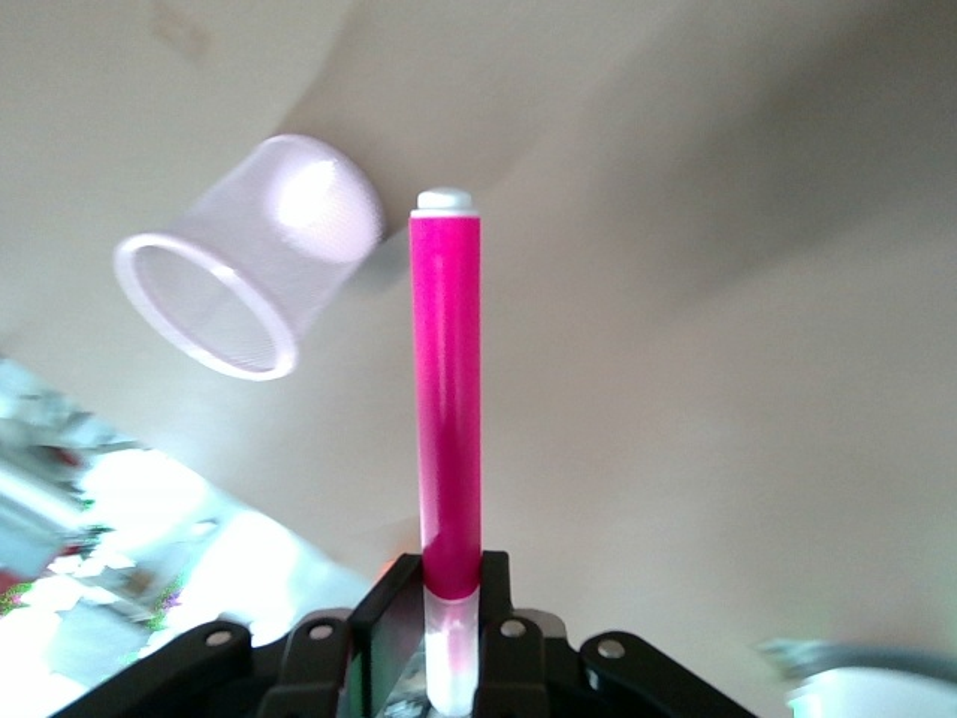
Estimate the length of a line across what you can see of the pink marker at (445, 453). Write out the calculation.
Real size ≈ 1.4 cm
Endpoints: (419, 453), (478, 453)
Size in the image = 478 − 419 = 59 px
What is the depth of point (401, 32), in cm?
23.1
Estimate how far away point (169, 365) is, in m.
0.562
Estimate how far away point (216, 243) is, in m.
0.244
